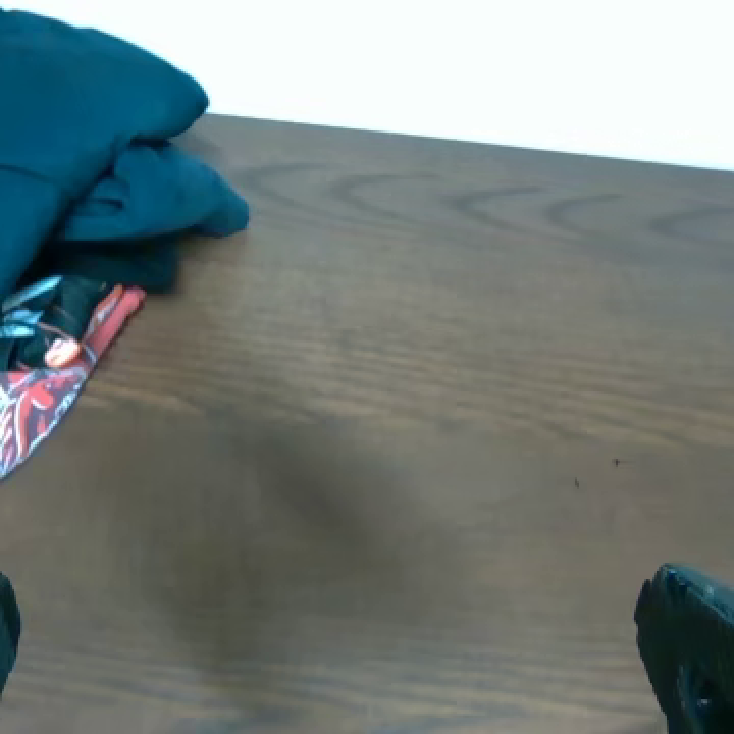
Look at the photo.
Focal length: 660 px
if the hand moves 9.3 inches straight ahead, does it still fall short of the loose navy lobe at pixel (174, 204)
Yep.

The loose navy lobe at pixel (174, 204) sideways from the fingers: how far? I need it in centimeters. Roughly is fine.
Best guess: 10 centimeters to the left.

